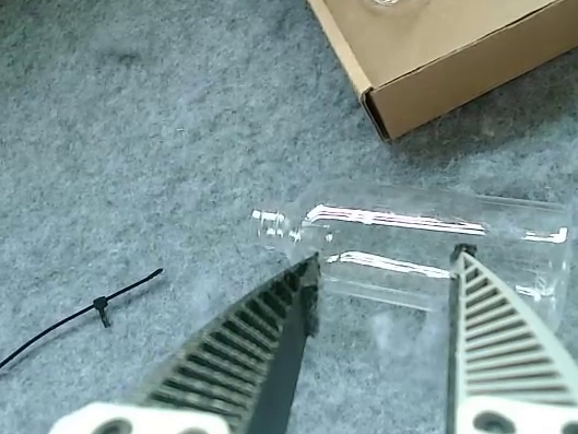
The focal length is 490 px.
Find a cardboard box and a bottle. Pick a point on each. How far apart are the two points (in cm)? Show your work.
Cardboard box: pixel (518, 1), depth: about 21.1 cm
Bottle: pixel (384, 242), depth: about 19.8 cm
Gap across the image: about 11.7 cm
Depth gap = 21.1 - 19.8 = 1.3 cm
Distance = sqrt(gap across the image^2 + depth gap^2) = sqrt(11.7^2 + 1.3^2) = 11.8 cm
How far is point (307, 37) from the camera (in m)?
0.241
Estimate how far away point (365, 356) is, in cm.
18.7
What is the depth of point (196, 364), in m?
0.094
